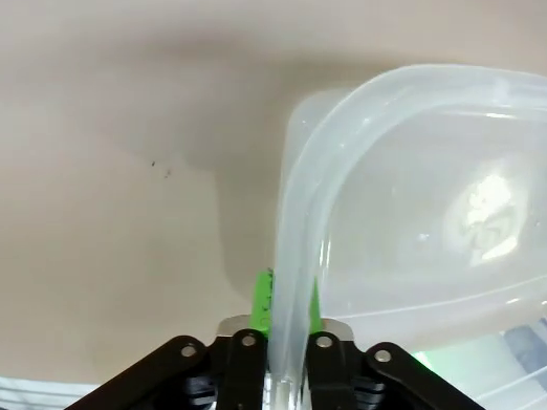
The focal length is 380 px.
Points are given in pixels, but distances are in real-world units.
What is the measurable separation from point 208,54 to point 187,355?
0.397ft

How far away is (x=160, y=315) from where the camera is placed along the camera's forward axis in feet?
0.68

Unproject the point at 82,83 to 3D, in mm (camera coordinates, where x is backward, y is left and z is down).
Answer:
(-148, 84, -54)

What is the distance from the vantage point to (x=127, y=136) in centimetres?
16.2

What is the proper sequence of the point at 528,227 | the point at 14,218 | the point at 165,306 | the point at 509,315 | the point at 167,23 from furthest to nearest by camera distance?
the point at 509,315 → the point at 528,227 → the point at 165,306 → the point at 14,218 → the point at 167,23

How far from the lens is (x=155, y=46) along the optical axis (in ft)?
0.49

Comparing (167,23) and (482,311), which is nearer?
(167,23)

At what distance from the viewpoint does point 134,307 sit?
20.2 centimetres

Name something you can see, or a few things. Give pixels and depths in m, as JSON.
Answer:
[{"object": "basket", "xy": [453, 212], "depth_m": 0.216}]

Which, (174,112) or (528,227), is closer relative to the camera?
(174,112)

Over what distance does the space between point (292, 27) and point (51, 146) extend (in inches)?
4.86

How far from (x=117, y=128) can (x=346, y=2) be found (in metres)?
0.12

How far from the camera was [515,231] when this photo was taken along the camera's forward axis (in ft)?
0.77

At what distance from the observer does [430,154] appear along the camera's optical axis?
0.641ft

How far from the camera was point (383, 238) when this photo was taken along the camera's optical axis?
21.3 cm

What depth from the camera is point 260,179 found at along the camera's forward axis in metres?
0.18

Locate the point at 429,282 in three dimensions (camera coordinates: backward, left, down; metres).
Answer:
(-0.236, -0.104, 0.052)

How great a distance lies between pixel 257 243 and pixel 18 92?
14.2 centimetres
